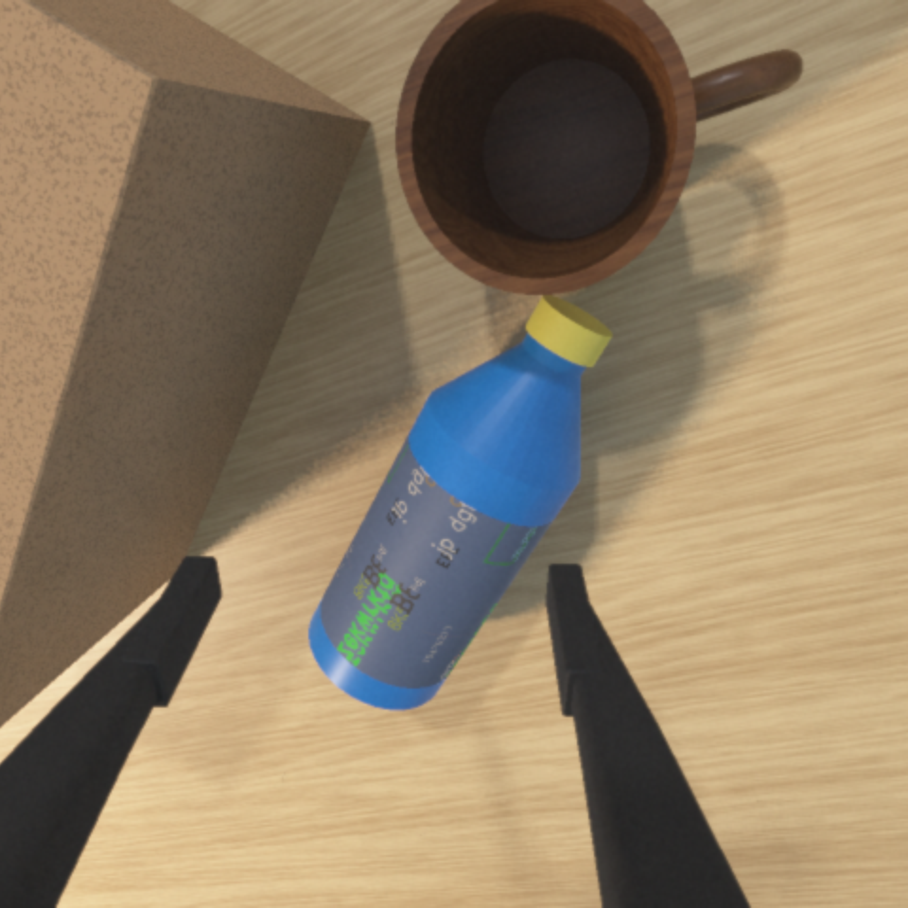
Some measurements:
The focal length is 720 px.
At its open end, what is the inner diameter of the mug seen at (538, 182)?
7.4cm
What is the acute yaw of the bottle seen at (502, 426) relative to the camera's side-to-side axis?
63 degrees
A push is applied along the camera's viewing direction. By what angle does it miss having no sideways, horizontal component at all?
25 degrees
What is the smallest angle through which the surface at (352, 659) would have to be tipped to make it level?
13 degrees
